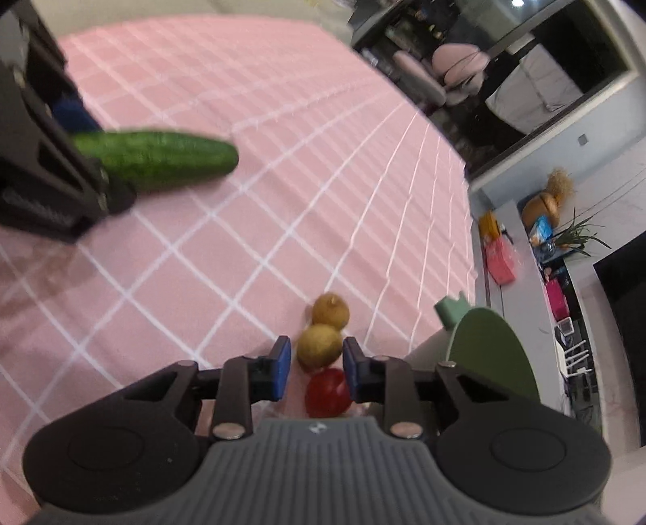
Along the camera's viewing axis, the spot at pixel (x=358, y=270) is 25.5 cm out.
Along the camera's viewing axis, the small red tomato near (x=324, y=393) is 16.0 cm out.
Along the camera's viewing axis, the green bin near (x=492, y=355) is 22.0 cm out.
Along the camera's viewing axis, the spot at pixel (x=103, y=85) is 16.6 cm out.
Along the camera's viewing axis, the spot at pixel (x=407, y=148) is 50.4 cm out.
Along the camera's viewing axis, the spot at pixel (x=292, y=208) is 23.8 cm out.
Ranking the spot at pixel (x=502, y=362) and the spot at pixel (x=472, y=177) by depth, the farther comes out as the spot at pixel (x=472, y=177).
